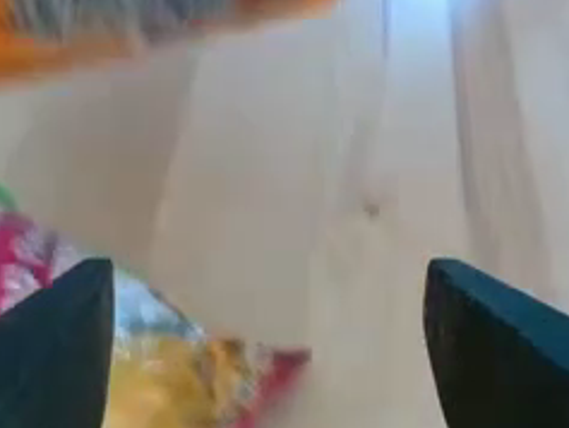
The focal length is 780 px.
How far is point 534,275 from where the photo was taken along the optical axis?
0.24 m

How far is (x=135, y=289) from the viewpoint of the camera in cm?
17.4

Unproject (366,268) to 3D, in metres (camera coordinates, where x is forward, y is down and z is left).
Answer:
(0.231, 0.015, -0.023)

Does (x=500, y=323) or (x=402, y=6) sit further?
(x=402, y=6)

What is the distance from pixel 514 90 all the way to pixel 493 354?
22.5cm

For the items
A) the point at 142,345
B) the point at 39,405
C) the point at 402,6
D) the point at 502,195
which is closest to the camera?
the point at 39,405

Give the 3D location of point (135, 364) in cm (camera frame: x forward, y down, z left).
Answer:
(15.5, 3.0, 3.0)

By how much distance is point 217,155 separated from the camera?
24.7 cm

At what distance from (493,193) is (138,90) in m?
0.12

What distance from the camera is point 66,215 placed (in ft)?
0.72

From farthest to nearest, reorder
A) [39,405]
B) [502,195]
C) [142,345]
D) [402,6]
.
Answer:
[402,6] > [502,195] > [142,345] > [39,405]

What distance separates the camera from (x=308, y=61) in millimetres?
285

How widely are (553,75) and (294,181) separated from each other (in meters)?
0.12

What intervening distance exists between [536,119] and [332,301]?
4.64 inches

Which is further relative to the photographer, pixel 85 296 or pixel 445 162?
pixel 445 162

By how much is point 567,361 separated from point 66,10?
4.20 inches

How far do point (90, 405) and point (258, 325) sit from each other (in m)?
0.12

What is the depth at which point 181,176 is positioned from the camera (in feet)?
0.78

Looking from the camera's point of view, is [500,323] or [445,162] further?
[445,162]

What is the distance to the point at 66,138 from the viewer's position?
0.24 m

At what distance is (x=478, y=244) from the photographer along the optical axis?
0.807 ft

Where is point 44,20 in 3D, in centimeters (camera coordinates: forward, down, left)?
(14.0, -3.6, 4.5)

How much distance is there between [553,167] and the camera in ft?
0.90
